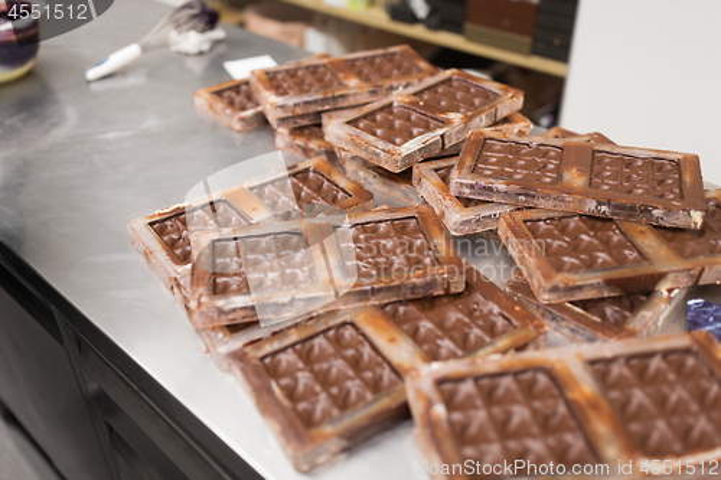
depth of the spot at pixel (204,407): 0.825 m
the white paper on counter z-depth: 1.371 m
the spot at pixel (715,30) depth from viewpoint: 1.363 m
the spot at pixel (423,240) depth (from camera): 0.919 m
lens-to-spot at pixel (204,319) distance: 0.847 m
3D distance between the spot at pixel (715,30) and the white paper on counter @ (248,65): 0.734 m
